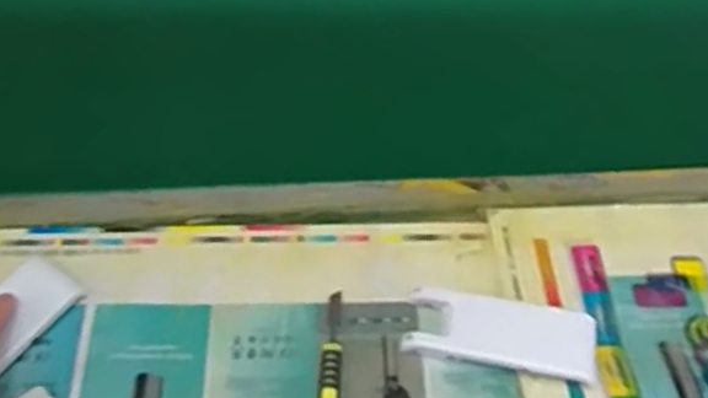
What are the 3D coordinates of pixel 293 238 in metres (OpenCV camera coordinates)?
(-0.036, 0.023, 0.496)

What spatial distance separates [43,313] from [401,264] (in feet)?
0.65

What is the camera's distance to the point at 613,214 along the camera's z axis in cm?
51.7

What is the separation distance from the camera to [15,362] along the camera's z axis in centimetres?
44.6

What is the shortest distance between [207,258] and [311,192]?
79mm

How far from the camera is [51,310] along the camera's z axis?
458 millimetres

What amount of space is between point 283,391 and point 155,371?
0.07m

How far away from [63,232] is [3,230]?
0.03 meters

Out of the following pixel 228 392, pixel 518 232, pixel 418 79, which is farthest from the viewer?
pixel 418 79

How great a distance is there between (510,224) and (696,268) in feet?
0.38

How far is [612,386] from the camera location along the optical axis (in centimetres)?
45.4

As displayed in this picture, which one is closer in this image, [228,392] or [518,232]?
[228,392]

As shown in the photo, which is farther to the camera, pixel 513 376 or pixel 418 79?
pixel 418 79

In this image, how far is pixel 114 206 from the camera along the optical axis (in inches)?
19.85

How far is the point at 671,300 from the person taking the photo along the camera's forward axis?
48.8 cm

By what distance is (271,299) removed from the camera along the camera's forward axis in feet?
1.56

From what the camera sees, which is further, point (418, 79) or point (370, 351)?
point (418, 79)

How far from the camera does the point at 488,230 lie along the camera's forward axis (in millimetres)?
504

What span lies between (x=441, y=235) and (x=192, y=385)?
16.6 cm

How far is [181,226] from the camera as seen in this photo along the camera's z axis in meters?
0.50

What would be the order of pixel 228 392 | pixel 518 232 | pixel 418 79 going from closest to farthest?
pixel 228 392, pixel 518 232, pixel 418 79

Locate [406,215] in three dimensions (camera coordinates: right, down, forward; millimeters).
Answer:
(33, 9, 509)

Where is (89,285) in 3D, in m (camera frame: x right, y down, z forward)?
(-0.147, 0.047, 0.470)
